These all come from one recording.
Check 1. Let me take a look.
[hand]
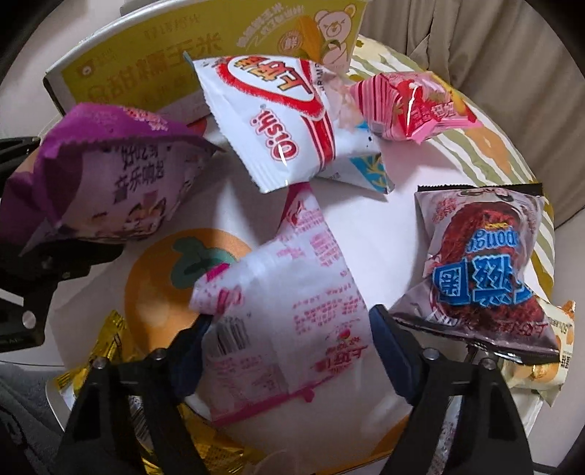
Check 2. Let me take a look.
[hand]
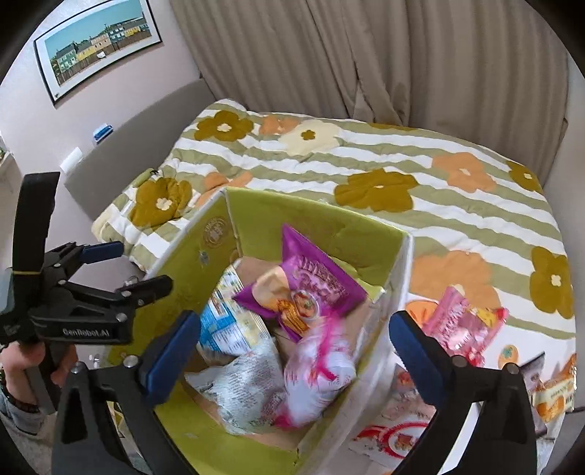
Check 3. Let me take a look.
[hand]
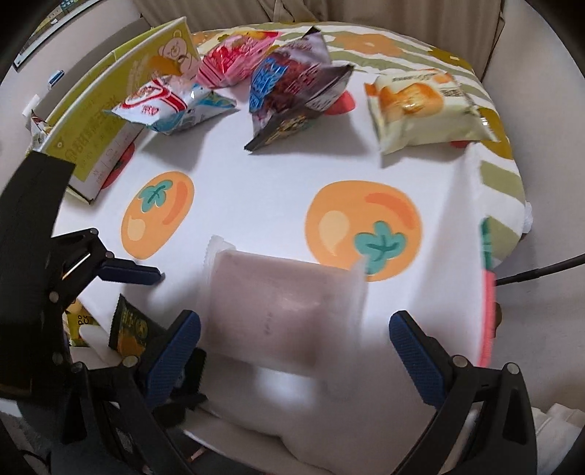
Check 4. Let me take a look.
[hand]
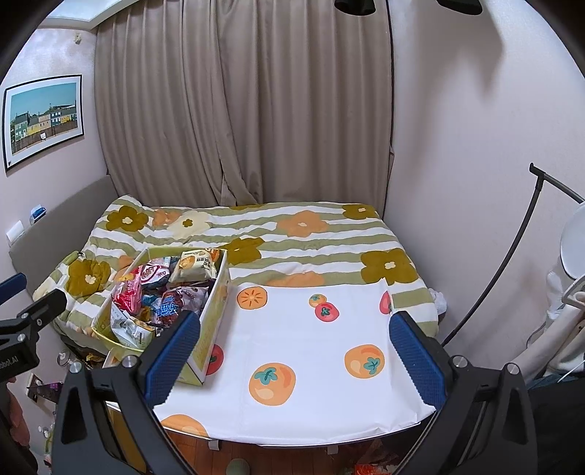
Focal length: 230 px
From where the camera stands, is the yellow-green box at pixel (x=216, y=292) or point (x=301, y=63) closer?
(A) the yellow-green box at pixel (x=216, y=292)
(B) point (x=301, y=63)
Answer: (A) the yellow-green box at pixel (x=216, y=292)
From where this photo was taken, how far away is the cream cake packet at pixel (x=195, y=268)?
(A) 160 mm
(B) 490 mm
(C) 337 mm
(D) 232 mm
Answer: (B) 490 mm
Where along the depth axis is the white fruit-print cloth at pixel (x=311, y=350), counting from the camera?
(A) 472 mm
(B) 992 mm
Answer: (A) 472 mm
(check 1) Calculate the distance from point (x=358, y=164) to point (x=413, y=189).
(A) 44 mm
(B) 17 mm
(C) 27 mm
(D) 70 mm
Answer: (D) 70 mm
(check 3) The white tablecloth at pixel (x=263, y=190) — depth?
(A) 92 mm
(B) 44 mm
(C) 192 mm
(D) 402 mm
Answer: (C) 192 mm
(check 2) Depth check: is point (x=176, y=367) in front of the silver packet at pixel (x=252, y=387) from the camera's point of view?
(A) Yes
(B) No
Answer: (A) Yes
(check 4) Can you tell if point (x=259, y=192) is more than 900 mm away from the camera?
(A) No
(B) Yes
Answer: (B) Yes
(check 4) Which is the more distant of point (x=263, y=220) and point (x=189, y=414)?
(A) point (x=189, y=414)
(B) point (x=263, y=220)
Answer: (B) point (x=263, y=220)
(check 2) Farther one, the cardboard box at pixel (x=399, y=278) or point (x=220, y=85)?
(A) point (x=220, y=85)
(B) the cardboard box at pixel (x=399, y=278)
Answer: (A) point (x=220, y=85)
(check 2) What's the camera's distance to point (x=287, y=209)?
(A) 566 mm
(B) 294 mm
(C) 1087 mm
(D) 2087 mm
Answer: (B) 294 mm
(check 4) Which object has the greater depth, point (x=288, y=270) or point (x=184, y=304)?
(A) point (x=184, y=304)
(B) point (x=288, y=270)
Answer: (B) point (x=288, y=270)
